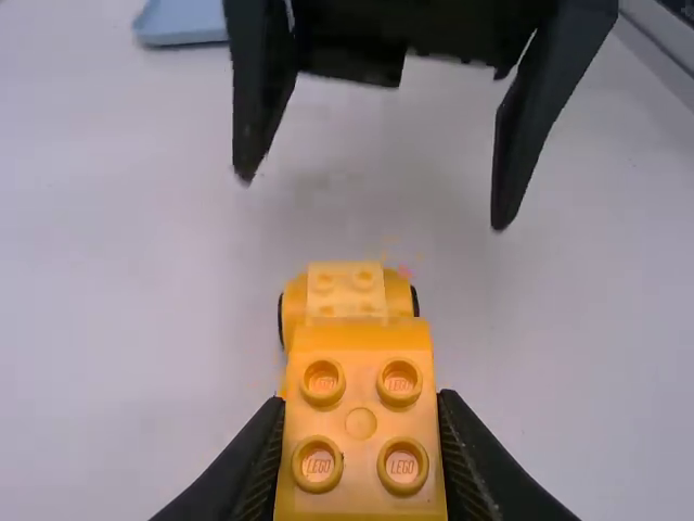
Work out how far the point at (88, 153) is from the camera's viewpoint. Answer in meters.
0.303 meters.
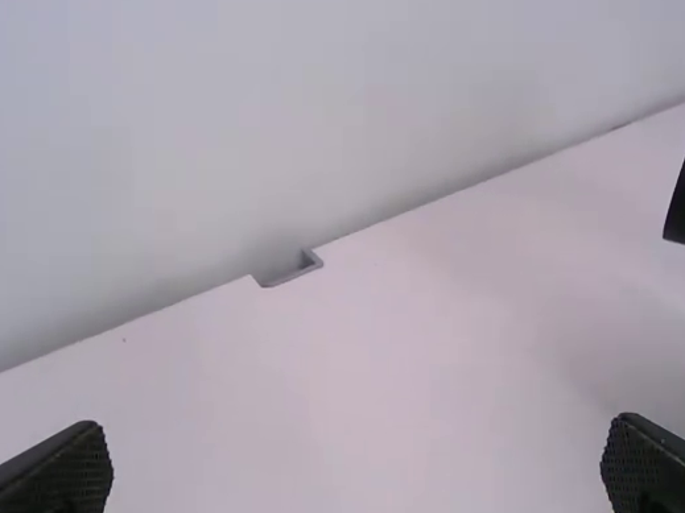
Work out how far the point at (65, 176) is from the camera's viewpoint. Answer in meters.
0.393 meters.
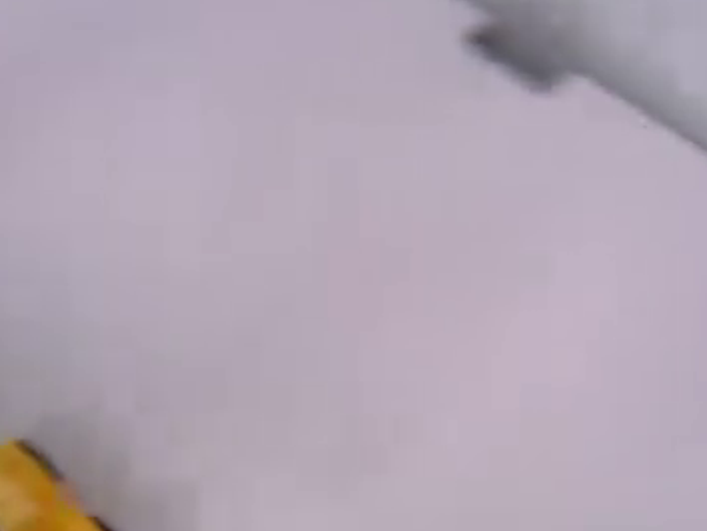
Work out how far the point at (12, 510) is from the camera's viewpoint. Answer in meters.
0.306 meters.
